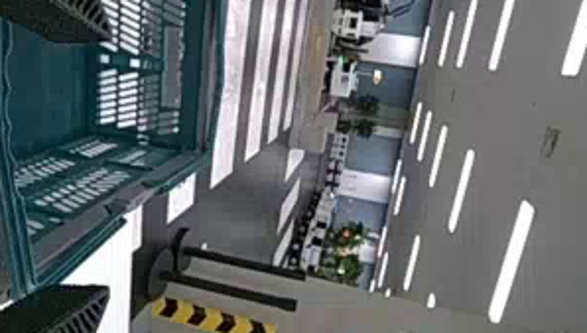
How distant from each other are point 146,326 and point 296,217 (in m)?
7.138

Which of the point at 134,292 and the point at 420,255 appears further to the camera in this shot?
the point at 420,255

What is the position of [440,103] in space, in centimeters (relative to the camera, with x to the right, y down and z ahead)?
(318.4, -138.1, 949.4)

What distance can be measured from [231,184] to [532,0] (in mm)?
3985

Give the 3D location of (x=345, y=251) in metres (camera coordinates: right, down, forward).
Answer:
(1.304, 2.153, 10.966)

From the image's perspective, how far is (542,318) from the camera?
3.360 meters

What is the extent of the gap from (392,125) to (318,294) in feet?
31.113

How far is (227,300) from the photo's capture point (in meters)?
2.749

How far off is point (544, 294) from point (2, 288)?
3.928 m

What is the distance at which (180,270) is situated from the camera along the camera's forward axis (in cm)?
295.5

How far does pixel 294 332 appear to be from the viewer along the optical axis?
2603 mm

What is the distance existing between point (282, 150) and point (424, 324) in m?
3.790

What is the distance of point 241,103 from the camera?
3.717 m

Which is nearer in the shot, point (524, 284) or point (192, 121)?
point (192, 121)

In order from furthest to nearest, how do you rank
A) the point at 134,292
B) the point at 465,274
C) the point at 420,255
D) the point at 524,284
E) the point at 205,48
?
1. the point at 420,255
2. the point at 465,274
3. the point at 524,284
4. the point at 134,292
5. the point at 205,48

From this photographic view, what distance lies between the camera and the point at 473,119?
647.8 centimetres

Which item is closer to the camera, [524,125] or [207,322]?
[207,322]

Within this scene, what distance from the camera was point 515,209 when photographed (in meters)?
4.299

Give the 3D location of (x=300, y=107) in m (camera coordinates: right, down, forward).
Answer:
(0.097, -0.941, 6.811)

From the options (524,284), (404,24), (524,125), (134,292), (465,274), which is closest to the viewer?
(134,292)

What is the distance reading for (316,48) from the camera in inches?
276.15

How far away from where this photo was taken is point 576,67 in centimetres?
360.2

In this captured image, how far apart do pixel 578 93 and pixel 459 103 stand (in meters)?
4.242
